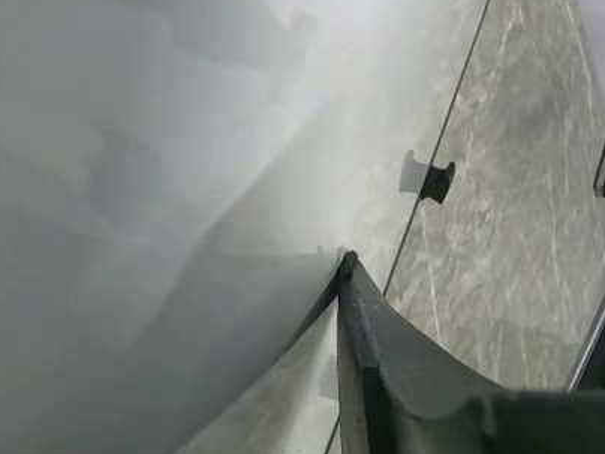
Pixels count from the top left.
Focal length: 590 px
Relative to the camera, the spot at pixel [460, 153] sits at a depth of 0.443 meters.
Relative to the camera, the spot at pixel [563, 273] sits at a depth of 0.572 meters.
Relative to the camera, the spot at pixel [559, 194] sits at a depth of 0.579 meters.
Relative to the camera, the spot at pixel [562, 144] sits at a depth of 0.597 meters.
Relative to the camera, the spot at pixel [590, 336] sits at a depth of 0.614 meters.
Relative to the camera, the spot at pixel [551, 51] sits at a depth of 0.597 meters.
